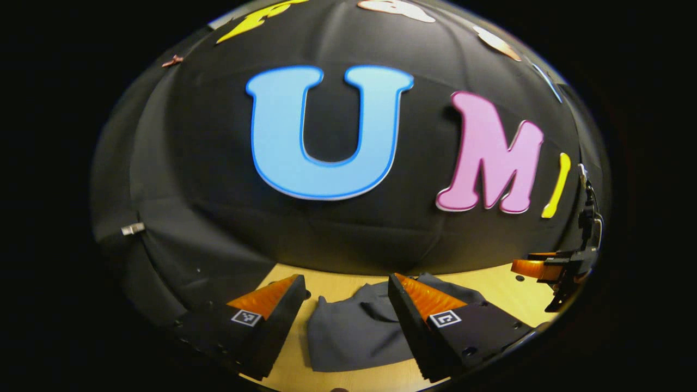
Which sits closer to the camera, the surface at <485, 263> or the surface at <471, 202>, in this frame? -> surface at <471, 202>
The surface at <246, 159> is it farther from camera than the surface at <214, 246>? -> No
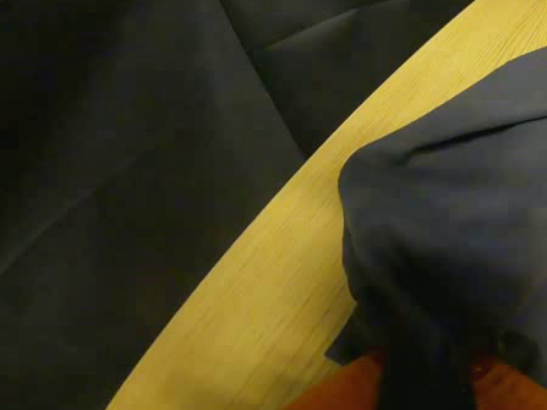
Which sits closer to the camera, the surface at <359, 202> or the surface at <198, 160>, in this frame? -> surface at <359, 202>
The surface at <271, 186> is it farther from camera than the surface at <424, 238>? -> Yes
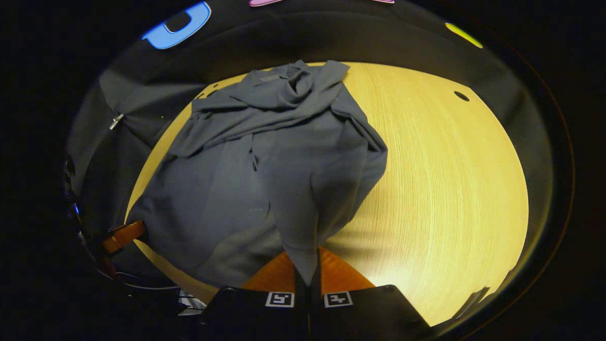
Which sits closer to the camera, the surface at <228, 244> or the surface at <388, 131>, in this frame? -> surface at <228, 244>
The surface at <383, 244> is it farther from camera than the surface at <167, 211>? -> No
